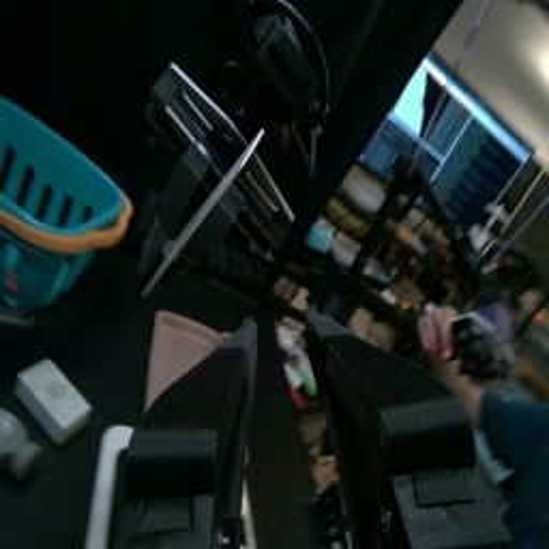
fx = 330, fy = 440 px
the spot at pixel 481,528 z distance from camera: 2.5 inches.
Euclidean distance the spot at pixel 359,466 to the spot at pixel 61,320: 18.8 inches.
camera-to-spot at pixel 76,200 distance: 20.5 inches.
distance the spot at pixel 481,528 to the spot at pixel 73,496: 15.2 inches.
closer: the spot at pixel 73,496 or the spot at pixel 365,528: The spot at pixel 365,528.
